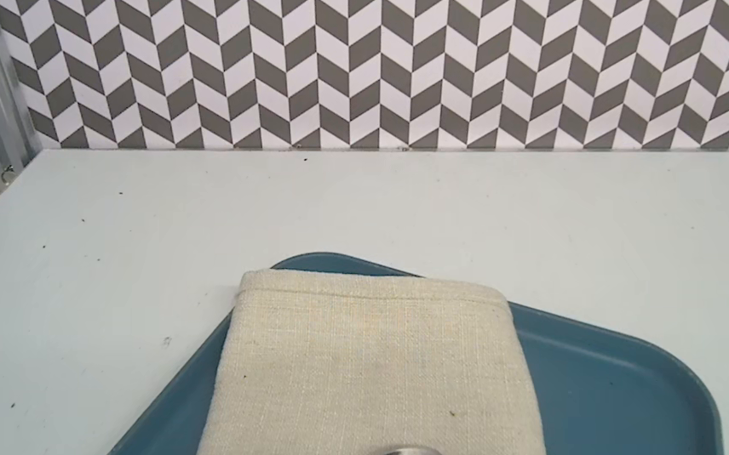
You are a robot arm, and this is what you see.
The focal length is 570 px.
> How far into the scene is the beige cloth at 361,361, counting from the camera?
265 mm
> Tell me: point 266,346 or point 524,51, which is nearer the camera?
point 266,346
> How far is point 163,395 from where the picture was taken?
251 mm
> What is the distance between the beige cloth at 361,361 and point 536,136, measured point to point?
300 mm
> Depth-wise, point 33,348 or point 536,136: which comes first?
point 33,348
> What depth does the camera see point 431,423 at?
246 mm
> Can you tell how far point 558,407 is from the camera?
269 mm
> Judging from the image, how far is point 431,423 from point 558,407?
64 mm
